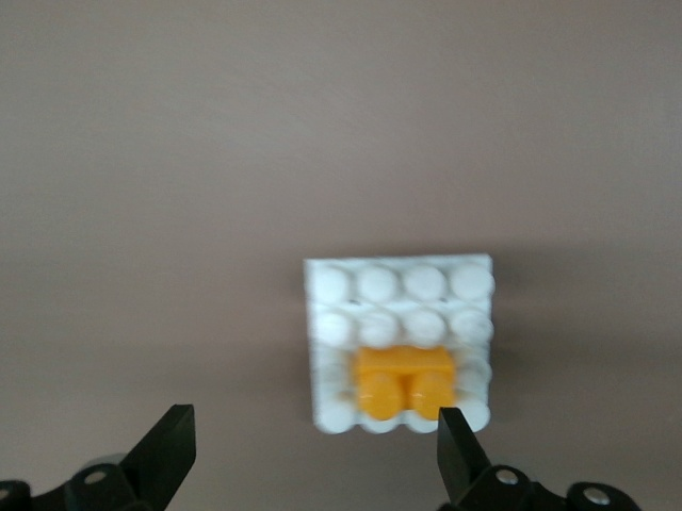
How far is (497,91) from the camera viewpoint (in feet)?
0.88

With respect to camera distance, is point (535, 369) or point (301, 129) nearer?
point (301, 129)

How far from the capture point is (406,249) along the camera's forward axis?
29.1 centimetres

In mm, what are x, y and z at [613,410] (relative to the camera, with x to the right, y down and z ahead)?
(200, 112, 304)

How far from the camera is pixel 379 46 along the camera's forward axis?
268mm

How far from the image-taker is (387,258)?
292mm

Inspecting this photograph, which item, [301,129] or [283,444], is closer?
[301,129]

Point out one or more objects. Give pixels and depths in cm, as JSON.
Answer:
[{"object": "yellow block", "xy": [404, 380], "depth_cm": 26.1}]

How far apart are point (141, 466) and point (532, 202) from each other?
26.7 cm

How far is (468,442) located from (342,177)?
0.658 feet

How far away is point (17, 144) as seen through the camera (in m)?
0.29

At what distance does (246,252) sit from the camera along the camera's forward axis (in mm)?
298

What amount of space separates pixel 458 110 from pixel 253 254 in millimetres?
173

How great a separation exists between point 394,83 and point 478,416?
234 millimetres

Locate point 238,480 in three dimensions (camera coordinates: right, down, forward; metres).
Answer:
(-0.086, 0.179, 0.332)

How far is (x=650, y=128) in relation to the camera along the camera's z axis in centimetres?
26.8

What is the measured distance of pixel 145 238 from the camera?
300 millimetres

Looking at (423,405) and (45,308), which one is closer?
(423,405)
